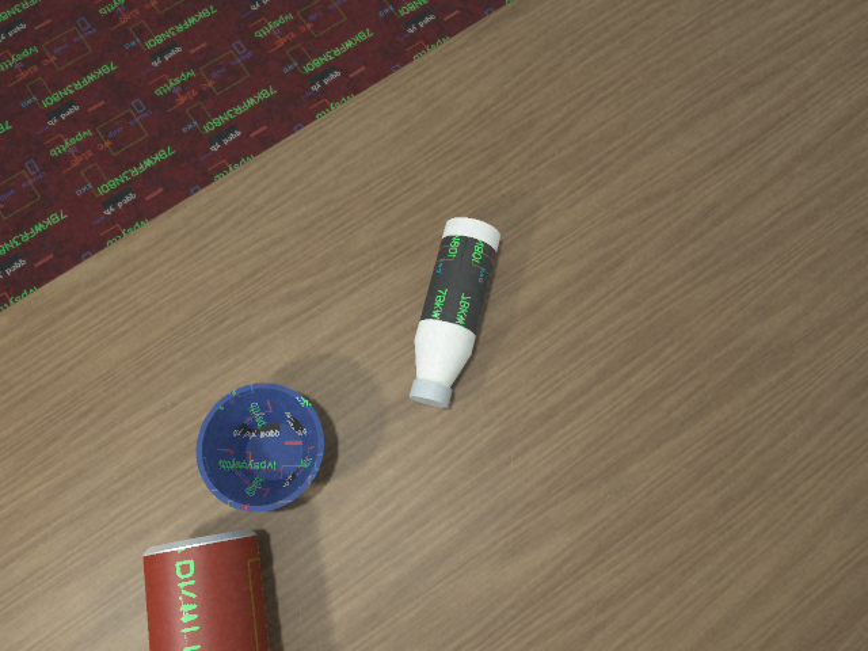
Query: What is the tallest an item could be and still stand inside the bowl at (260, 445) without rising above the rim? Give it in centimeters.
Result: 4.4
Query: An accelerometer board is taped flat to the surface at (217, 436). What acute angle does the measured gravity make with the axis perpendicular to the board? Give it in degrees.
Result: 68
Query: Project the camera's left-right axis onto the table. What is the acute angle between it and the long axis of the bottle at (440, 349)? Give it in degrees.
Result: 76
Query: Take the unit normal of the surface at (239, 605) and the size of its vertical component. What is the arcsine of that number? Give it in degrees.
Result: 40
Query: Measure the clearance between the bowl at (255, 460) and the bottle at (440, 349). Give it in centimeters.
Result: 6.9
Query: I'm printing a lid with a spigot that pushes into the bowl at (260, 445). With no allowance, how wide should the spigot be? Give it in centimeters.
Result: 8.1
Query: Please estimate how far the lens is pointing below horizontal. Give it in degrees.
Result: 75
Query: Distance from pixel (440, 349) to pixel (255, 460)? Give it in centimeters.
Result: 16.3
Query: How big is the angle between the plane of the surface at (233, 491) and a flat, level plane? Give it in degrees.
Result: 69
